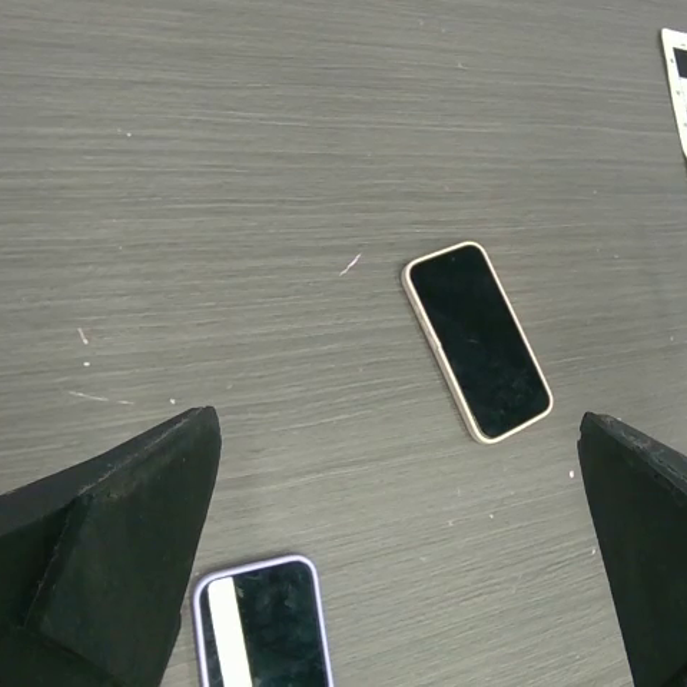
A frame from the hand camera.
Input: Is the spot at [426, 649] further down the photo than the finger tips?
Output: yes
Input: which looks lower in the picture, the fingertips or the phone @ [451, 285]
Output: the fingertips
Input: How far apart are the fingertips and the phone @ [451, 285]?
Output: about 33.9 centimetres
